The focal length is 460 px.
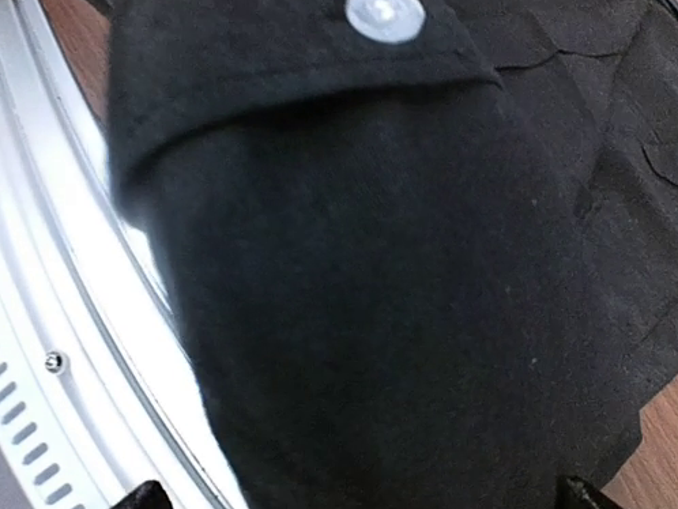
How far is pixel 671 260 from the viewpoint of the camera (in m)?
0.188

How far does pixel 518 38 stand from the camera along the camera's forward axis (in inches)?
8.91

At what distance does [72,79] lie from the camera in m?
0.227

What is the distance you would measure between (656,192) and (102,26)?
33.3cm

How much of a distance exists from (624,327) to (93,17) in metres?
0.348

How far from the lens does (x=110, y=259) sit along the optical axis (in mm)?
197

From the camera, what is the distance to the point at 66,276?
0.633 feet

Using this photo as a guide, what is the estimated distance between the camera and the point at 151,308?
0.627ft

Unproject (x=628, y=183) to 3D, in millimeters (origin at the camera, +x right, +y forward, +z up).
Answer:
(147, 202, 38)

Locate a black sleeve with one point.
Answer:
(376, 325)

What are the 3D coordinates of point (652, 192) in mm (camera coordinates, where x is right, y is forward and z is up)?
(162, 199, 33)

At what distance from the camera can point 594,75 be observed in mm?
222

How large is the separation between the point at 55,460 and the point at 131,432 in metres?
0.043

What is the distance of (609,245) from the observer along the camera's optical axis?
0.627 feet

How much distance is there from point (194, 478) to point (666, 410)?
0.225 meters

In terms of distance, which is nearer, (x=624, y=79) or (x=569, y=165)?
(x=569, y=165)

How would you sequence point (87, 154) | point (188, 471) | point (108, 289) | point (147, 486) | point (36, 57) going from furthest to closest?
point (36, 57), point (87, 154), point (108, 289), point (188, 471), point (147, 486)

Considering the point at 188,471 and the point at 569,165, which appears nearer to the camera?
the point at 188,471
